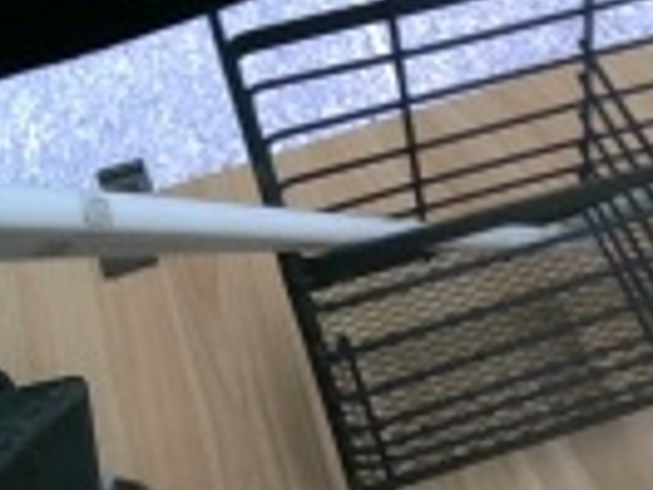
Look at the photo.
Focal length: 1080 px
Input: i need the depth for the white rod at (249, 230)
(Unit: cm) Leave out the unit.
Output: 21
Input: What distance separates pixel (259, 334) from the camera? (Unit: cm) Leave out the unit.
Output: 39
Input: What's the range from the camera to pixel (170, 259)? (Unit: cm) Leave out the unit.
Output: 42
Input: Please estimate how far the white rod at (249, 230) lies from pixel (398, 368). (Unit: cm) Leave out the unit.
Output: 17
